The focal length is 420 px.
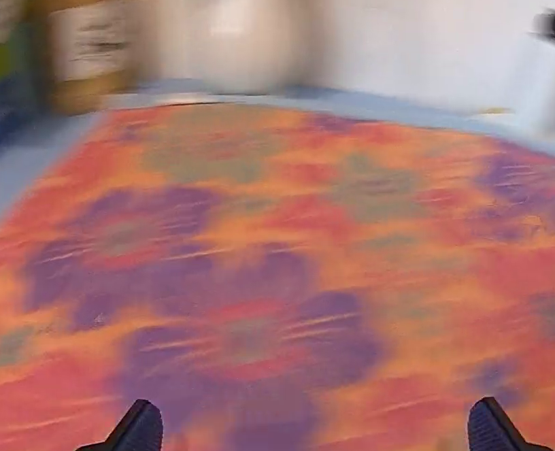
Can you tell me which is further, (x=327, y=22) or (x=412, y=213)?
(x=327, y=22)

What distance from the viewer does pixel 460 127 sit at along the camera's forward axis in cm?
31.4

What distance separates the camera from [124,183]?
0.859 feet

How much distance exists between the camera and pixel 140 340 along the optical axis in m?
0.172

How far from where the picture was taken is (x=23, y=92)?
1.130 feet

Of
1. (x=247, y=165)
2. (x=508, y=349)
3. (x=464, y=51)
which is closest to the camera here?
(x=508, y=349)

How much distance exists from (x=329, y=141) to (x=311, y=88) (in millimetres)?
145

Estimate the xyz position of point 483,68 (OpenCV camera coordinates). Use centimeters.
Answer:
(20.7, -17.2, 37.8)

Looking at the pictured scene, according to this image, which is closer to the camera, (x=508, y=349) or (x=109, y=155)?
(x=508, y=349)

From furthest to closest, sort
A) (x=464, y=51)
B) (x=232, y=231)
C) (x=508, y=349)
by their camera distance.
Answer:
(x=464, y=51)
(x=232, y=231)
(x=508, y=349)

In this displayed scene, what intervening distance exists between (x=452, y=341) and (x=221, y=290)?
4.38 inches

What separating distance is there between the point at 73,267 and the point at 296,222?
124 millimetres

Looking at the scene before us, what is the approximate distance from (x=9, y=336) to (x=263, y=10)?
11.50 inches

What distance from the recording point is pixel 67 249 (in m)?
0.213

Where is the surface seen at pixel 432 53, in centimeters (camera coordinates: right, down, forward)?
(15.1, -18.1, 38.2)

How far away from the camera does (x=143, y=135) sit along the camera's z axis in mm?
307

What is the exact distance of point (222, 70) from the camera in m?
0.338

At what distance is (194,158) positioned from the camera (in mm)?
284

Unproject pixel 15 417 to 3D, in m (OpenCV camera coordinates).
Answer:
(-0.112, 0.074, 0.137)

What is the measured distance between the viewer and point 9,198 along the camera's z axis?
269 mm

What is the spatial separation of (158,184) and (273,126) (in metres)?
0.104

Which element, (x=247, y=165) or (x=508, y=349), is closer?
(x=508, y=349)

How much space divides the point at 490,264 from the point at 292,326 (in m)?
0.123
